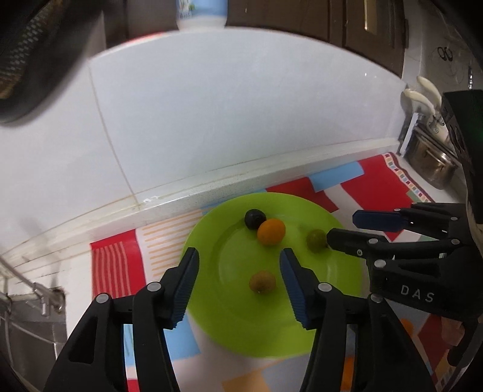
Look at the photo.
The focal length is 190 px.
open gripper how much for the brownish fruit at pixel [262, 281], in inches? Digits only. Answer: 1.1
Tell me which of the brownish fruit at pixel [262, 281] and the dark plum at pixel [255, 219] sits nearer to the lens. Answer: brownish fruit
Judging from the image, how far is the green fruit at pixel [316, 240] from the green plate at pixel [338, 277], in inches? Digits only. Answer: 2.2
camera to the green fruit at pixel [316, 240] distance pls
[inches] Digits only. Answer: 8.2
